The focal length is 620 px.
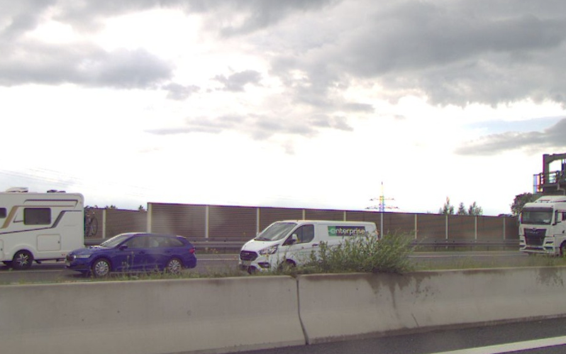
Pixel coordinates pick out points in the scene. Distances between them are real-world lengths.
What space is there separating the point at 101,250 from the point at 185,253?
3.04 metres

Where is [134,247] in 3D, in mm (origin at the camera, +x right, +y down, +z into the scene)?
(-5097, 2321, 20732)

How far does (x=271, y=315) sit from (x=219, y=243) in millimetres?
32159

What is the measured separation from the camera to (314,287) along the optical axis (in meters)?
7.82

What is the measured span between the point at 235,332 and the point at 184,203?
1222 inches

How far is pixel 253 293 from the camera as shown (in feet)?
23.8

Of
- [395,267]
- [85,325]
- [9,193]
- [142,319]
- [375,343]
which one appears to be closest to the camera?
[85,325]

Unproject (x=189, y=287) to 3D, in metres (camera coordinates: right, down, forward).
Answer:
(-1.05, 1.19, 6.77)

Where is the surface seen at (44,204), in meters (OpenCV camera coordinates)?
(-8.99, 0.96, 22.61)

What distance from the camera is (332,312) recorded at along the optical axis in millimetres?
7861

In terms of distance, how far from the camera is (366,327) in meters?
8.01

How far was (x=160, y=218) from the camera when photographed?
3634 centimetres

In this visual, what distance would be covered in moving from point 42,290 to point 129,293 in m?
0.90

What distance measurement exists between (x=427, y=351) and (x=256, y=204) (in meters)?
34.3

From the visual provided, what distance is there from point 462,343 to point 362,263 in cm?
164

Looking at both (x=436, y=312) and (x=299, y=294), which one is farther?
(x=436, y=312)

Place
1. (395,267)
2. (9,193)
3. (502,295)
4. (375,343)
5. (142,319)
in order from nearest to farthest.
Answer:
(142,319) → (375,343) → (395,267) → (502,295) → (9,193)

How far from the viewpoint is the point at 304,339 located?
740 cm

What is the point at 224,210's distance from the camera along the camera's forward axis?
129 feet

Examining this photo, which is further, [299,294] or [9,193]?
[9,193]

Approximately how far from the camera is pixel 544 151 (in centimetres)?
5838

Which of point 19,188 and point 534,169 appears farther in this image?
point 534,169

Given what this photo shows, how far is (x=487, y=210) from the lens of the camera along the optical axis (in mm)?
57470
